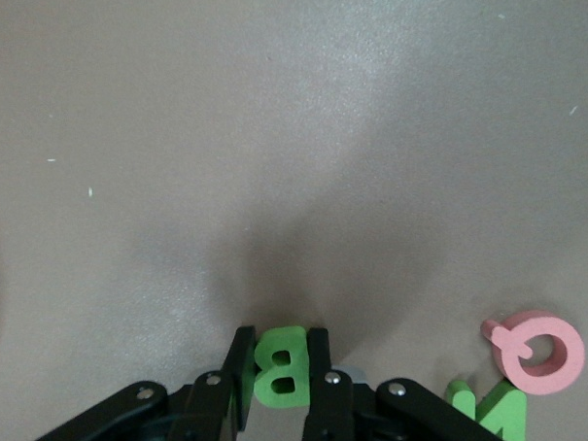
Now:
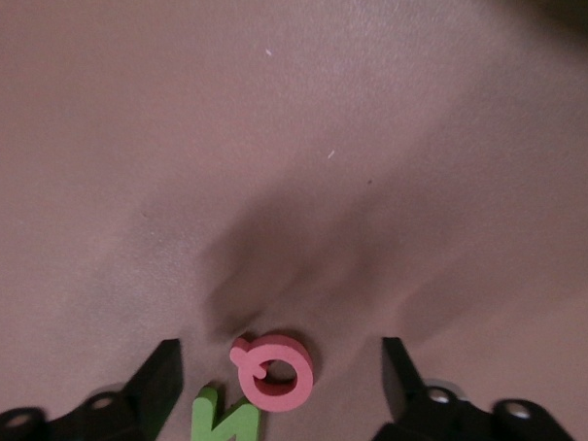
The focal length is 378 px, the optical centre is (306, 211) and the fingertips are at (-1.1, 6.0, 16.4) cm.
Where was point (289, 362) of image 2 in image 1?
[558, 335]
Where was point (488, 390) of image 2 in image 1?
out of view
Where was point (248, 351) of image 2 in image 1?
[511, 329]
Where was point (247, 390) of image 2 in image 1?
[512, 373]
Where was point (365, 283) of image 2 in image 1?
out of view
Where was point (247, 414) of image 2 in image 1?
[513, 402]
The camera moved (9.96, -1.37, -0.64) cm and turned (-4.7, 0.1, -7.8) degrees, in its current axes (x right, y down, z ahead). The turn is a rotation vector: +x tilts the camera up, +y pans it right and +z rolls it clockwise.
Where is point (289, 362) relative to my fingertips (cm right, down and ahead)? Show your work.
Match in image 1: (558, 335)
Lens distortion: small
Corrected for the turn = (558, 335) rotated by (4.7, -0.1, 7.8) degrees = (534, 333)
Disparity in x = 534 - 289 = 245 px
Pixels from centre = 534 - 306 = 228 px
Depth = (focal length · move right - pixels from centre · move ahead) / disparity = (378 · 9.96 - 228 · (-0.64)) / 245 = (3764.88 - (-145.92)) / 245 = 3910.8 / 245 = 16.0 cm
Right of the camera = (x - centre x) · depth / focal length = (289 - 306) · 16.0 / 378 = -0.7 cm
Down from the camera = (y - centre y) · depth / focal length = (362 - 211) · 16.0 / 378 = 6.4 cm
Offset = (right, down, depth) - fingertips = (-0.7, 6.4, 16.0) - (-1.1, 6.0, 16.4) = (0.4, 0.4, -0.4) cm
Between the fingers? yes
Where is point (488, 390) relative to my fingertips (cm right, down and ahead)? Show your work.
Match in image 1: out of view, so can't triangulate
Depth by eye ≈ 16.3 cm
Right of the camera ≈ 8.0 cm
Down from the camera ≈ 7.8 cm
Offset = (right, down, depth) - fingertips = (8.0, 7.8, 16.3) - (-1.1, 6.0, 16.4) = (9.1, 1.8, -0.1) cm
Between the fingers? no
